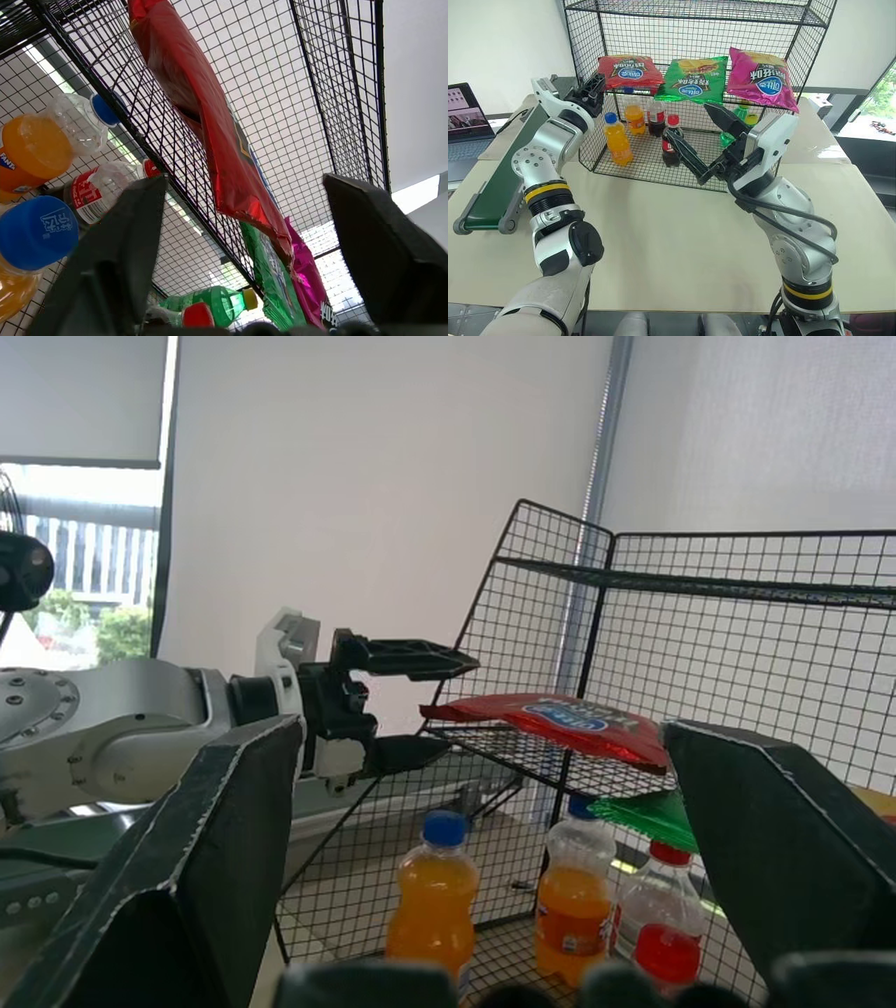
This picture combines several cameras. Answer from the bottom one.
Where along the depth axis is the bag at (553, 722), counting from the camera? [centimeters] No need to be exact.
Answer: ~33 cm
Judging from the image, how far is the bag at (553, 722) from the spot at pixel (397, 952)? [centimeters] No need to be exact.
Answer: ~19 cm
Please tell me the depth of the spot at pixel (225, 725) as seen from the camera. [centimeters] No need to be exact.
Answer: ~26 cm
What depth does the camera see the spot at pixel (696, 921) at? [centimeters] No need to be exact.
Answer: ~38 cm
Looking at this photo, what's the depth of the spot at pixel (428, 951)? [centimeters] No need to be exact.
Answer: ~36 cm
